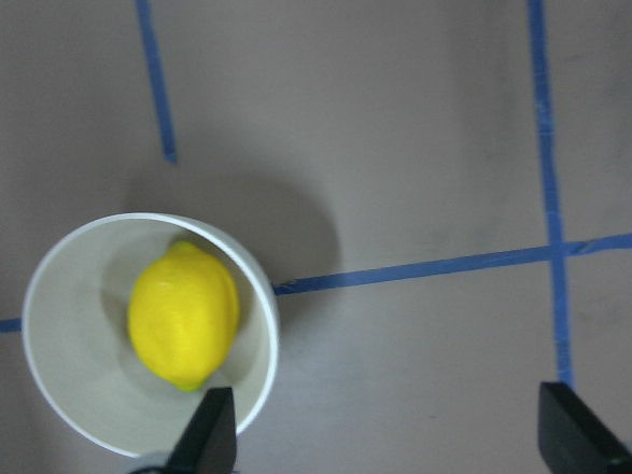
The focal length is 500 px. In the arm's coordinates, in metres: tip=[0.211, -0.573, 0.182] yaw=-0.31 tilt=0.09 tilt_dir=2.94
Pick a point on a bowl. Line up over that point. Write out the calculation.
Bowl: at (89, 374)
Spot straight below the gripper: (388, 265)
Offset right in the picture ~ -0.204 m
Offset up in the picture ~ -0.067 m
Picture right, in the arm's axes = (cos(yaw), sin(yaw)) = (cos(-0.31), sin(-0.31)) = (0.952, -0.305)
Picture up, in the arm's axes = (-sin(yaw), cos(yaw)) = (0.305, 0.952)
Move = offset right * picture right + offset up * picture up = -0.204 * (0.952, -0.305) + (-0.067) * (0.305, 0.952) = (-0.215, -0.002) m
New position = tip + move = (0.211, -0.573) + (-0.215, -0.002) = (-0.004, -0.575) m
Distance to move = sqrt((-0.215)**2 + (-0.002)**2) = 0.215 m
Lined up to begin with (within 0.02 m)? 0.215 >= 0.02, so no
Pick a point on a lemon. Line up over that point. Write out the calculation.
Lemon: at (183, 318)
Spot straight below the gripper: (388, 265)
Offset right in the picture ~ -0.132 m
Offset up in the picture ~ -0.024 m
Picture right, in the arm's axes = (cos(yaw), sin(yaw)) = (cos(-0.31), sin(-0.31)) = (0.952, -0.305)
Picture up, in the arm's axes = (-sin(yaw), cos(yaw)) = (0.305, 0.952)
Move = offset right * picture right + offset up * picture up = -0.132 * (0.952, -0.305) + (-0.024) * (0.305, 0.952) = (-0.133, 0.017) m
New position = tip + move = (0.211, -0.573) + (-0.133, 0.017) = (0.078, -0.556) m
Distance to move = sqrt((-0.133)**2 + 0.017**2) = 0.134 m
Lined up to begin with (within 0.02 m)? 0.134 >= 0.02, so no
